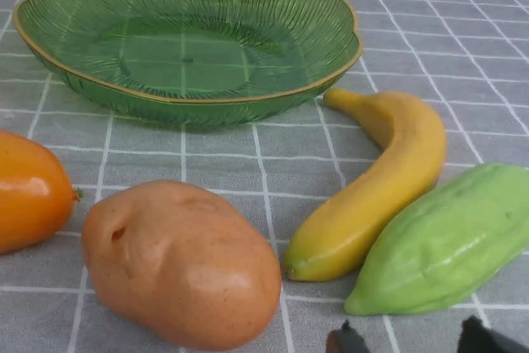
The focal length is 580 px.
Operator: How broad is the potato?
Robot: Approximately 89 mm
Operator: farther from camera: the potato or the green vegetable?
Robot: The green vegetable
